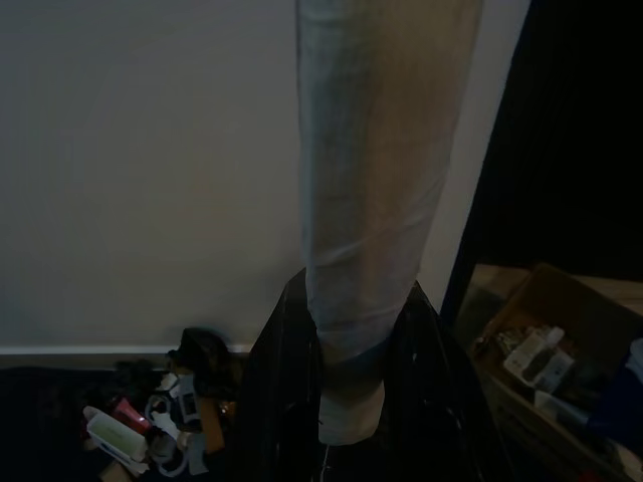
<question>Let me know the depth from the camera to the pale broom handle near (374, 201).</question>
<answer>roughly 5.9 cm</answer>
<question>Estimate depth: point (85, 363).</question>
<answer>roughly 73.7 cm</answer>
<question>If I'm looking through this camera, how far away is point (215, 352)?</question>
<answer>roughly 63.4 cm</answer>
